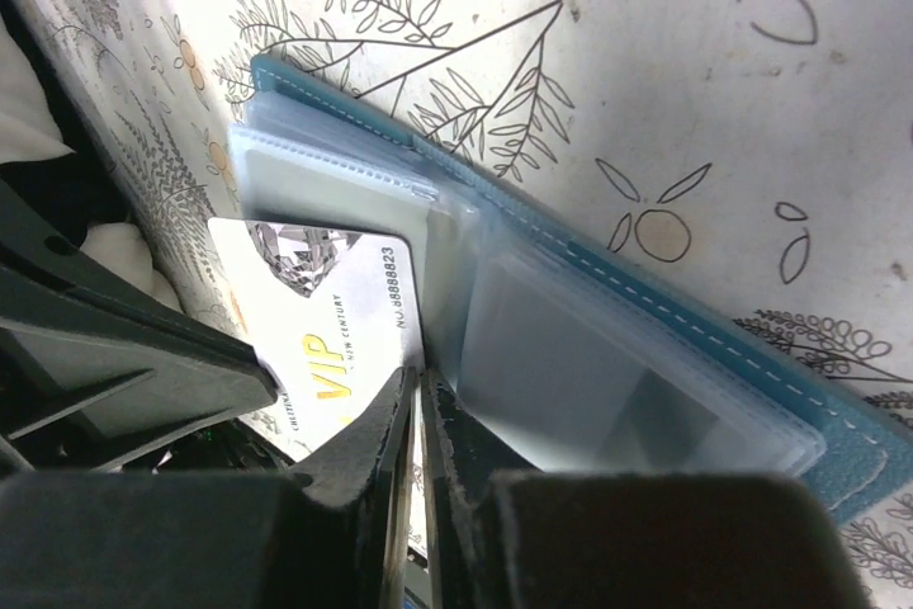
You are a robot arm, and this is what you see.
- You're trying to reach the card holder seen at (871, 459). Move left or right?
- To bring the tool in line with the card holder seen at (871, 459), nudge it right.
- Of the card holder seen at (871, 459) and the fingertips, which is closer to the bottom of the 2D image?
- The card holder seen at (871, 459) is closer to the bottom edge than the fingertips.
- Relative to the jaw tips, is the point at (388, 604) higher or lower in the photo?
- The point at (388, 604) is lower in the photo.
